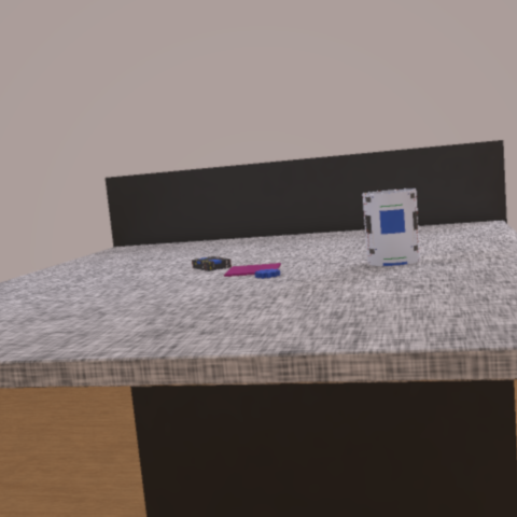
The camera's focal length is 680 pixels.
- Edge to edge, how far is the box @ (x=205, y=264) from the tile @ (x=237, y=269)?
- ~1.5 centimeters
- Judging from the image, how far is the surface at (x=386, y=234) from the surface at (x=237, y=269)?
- ~26.5 centimeters
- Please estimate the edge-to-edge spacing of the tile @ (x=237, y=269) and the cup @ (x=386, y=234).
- ~15.3 centimeters
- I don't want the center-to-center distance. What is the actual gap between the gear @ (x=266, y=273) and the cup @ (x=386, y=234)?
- ~15.1 centimeters
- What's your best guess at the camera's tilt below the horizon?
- ~8 degrees
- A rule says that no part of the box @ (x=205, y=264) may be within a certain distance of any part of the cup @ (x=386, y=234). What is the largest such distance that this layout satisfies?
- ~25.4 centimeters
